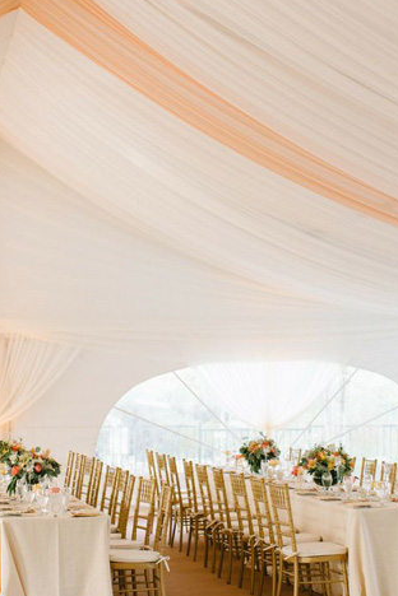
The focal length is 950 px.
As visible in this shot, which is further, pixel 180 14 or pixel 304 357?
pixel 304 357

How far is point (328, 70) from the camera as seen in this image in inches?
196

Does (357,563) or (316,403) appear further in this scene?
(316,403)

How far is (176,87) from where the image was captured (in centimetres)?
631

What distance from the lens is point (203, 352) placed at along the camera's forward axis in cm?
1256

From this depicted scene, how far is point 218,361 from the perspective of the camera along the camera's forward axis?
1269 centimetres

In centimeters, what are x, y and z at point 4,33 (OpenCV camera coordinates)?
(-152, -207, 734)

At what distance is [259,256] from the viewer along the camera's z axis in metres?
9.62

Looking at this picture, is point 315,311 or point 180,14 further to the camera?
point 315,311

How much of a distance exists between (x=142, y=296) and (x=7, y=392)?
2.30 meters

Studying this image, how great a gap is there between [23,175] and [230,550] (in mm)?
4374

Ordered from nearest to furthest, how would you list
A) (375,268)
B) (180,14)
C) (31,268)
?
(180,14), (375,268), (31,268)

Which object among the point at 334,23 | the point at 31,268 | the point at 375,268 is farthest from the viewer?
the point at 31,268

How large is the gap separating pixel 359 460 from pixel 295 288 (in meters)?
4.53

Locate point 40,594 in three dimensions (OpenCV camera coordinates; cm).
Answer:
(-101, 188, 616)

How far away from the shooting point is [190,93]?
248 inches

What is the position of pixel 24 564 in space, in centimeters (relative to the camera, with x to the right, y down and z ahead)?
(-111, 170, 617)

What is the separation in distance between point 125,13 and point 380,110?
1792mm

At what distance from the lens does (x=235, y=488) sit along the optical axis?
8153 mm

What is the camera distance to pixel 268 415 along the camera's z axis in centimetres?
1353

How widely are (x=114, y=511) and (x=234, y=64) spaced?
4141 mm

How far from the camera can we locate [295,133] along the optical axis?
19.7 feet

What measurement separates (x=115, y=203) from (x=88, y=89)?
261cm
